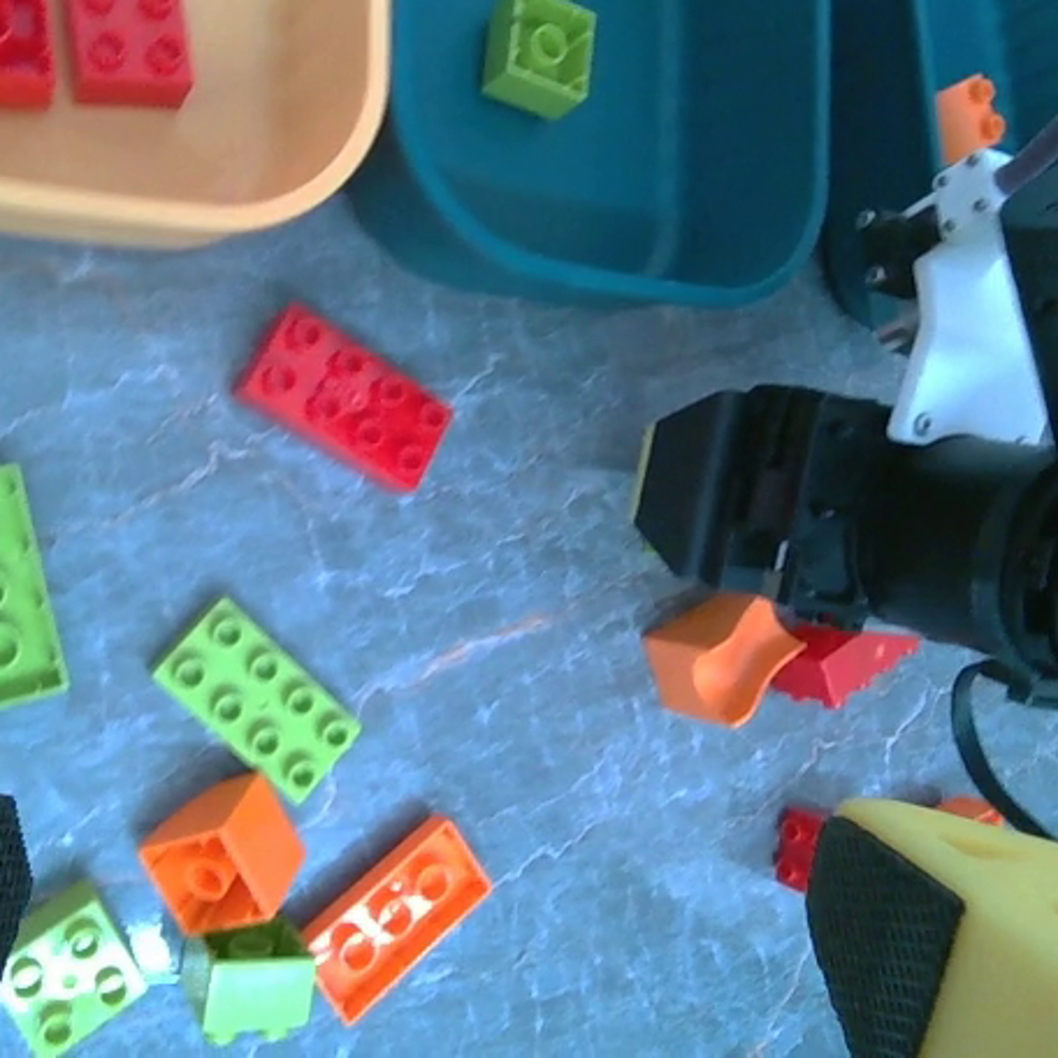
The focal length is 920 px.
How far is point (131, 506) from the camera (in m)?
0.273
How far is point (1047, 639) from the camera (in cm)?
21.1
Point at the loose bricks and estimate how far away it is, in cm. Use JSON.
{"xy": [254, 701], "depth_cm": 27.8}
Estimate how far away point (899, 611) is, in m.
0.249
